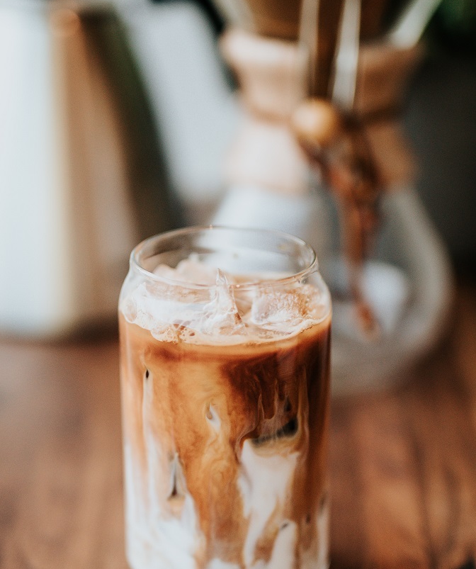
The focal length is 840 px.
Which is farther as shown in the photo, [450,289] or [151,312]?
[450,289]

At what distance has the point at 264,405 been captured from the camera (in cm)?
40

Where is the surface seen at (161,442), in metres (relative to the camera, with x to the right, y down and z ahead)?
(-0.04, 0.08, 0.42)

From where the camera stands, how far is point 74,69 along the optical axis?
72 cm

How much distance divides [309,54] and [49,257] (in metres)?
0.28

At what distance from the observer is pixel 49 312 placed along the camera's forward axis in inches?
29.2

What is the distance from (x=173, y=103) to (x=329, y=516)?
73cm

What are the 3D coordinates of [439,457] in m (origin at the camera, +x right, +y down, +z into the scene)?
(0.14, 0.12, 0.60)

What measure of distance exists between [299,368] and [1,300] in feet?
1.35

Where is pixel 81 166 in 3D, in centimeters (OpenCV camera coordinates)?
(-13, -10, 73)

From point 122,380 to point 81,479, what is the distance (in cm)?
17

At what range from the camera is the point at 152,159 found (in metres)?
0.79

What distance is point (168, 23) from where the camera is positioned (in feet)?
3.54

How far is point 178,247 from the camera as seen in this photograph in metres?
0.46

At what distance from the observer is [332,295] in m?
0.74

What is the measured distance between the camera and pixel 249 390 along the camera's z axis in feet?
1.31

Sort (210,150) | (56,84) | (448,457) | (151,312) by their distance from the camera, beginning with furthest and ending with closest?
(210,150) → (56,84) → (448,457) → (151,312)

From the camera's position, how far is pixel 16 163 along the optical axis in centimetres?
72

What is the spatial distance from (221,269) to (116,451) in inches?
8.6

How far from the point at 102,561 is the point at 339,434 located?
214 millimetres

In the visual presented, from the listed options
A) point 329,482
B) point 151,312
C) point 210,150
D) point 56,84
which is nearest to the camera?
point 151,312

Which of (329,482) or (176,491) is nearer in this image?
(176,491)

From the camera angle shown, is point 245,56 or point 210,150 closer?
point 245,56
